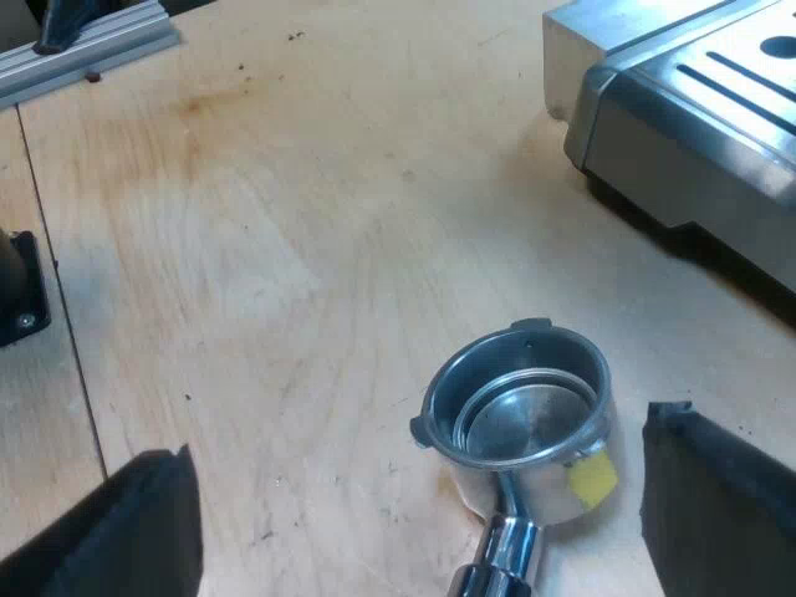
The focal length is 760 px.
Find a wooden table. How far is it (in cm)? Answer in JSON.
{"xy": [311, 249], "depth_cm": 36.0}
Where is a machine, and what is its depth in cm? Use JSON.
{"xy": [684, 112], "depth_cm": 29.3}
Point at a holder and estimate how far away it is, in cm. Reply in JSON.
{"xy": [522, 423], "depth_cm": 25.2}
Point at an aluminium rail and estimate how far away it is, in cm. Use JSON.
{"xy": [87, 50], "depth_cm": 51.4}
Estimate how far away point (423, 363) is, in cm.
30.0
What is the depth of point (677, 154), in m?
0.29
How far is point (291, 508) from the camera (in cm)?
26.5
